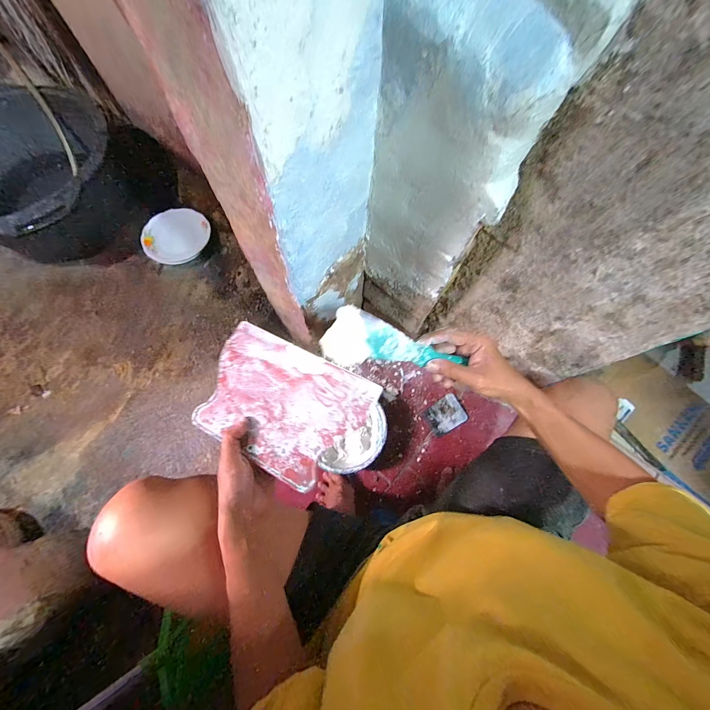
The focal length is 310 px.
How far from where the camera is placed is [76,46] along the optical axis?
0.93 metres

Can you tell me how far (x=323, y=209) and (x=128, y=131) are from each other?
39.95 inches

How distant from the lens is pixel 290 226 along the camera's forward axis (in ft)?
1.24

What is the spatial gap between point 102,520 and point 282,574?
21.2 centimetres

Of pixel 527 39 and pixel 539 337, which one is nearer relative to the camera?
pixel 527 39

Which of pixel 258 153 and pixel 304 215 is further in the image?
pixel 304 215

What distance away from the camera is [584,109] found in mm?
281

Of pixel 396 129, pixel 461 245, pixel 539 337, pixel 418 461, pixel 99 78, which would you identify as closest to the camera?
pixel 396 129

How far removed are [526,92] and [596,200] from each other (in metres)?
0.14

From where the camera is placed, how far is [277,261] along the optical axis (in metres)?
0.46

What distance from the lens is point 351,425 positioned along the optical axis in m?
0.34

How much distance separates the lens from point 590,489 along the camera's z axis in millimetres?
360

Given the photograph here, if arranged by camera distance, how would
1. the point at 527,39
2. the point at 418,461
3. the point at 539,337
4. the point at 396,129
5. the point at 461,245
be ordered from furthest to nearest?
the point at 418,461 > the point at 539,337 > the point at 461,245 > the point at 396,129 > the point at 527,39

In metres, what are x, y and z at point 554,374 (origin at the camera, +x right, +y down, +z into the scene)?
(0.389, 0.038, 0.597)

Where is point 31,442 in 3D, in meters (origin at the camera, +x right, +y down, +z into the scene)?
(-0.824, 0.223, 0.778)

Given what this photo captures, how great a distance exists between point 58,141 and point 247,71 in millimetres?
1312

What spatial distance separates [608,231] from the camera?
1.128 feet

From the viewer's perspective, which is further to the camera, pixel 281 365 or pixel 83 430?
pixel 83 430

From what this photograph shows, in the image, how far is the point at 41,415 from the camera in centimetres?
80.1

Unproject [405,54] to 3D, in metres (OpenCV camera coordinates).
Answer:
(0.049, -0.291, 0.295)

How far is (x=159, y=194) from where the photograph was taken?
3.548 ft

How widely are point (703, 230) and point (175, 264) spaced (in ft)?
3.87

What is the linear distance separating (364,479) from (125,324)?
83.5 cm
